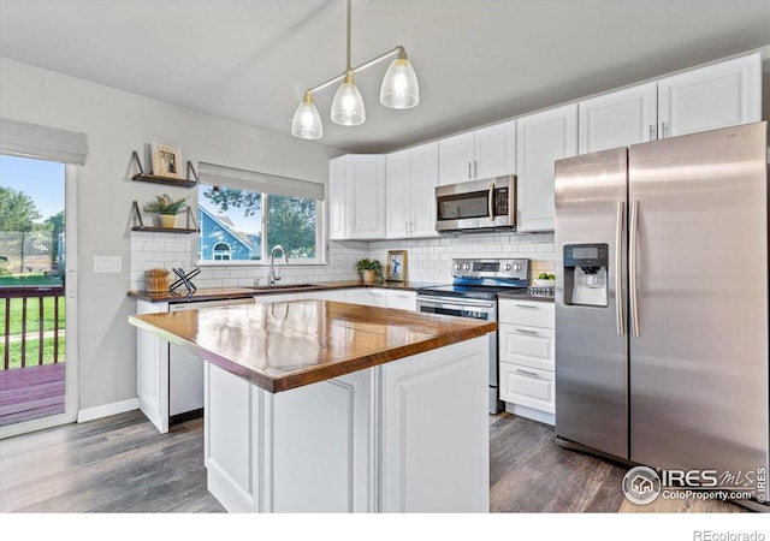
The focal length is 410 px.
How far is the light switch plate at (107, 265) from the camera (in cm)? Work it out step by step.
Edges: (93, 264), (122, 264)
True size ≈ 21.7 cm
Size in pixels = 122 − 93 = 29 px
Distance from the camera = focal length × true size / size in pixels = 410 × 21.7 / 29 = 306.8 cm
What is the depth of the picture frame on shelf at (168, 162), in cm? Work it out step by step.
Edges: (166, 144), (166, 177)
True size ≈ 25.8 cm
Size in pixels = 177 − 144 = 33 px
Distance from the camera = focal length × true size / size in pixels = 410 × 25.8 / 33 = 320.5 cm
